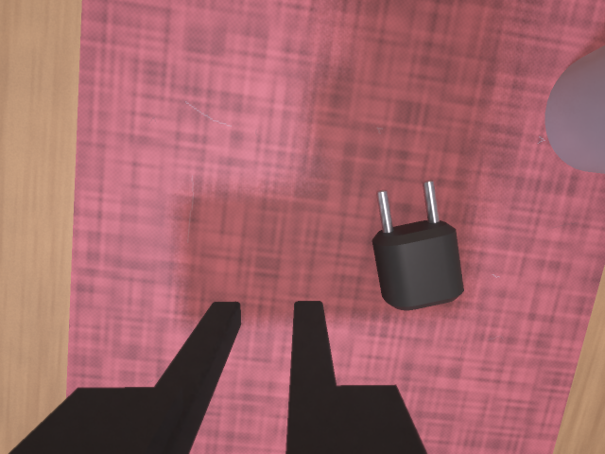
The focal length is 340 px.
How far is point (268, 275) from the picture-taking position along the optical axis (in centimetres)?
15.0

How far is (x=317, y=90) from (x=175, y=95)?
5.8 centimetres

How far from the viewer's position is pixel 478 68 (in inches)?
5.54

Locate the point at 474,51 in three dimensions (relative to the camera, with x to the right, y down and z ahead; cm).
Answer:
(7.1, -7.2, 14.0)

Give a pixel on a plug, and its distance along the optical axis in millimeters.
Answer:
[417,257], 127 millimeters

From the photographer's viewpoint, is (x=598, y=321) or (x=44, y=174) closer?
(x=44, y=174)

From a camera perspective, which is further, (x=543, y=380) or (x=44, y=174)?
(x=543, y=380)

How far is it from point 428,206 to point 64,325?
0.17 m

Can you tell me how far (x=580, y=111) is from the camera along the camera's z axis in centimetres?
12.5

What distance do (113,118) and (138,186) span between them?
0.03m

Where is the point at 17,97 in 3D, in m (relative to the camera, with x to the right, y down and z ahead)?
(-0.114, -0.052, 0.136)

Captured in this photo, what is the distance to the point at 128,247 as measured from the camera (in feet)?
0.48

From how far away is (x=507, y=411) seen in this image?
0.17m

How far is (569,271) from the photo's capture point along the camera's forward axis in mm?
156

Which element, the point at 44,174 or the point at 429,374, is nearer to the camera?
the point at 44,174

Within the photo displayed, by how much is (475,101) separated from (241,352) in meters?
0.15

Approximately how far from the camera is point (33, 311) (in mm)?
149

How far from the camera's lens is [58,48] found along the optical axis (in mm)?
134
